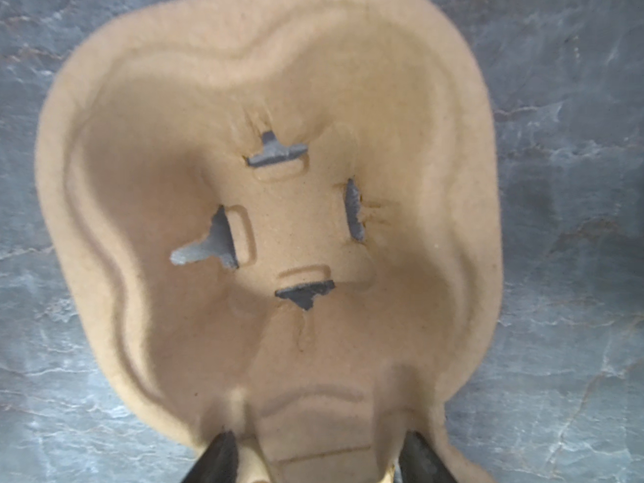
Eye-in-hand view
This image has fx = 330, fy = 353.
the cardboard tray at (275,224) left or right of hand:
left
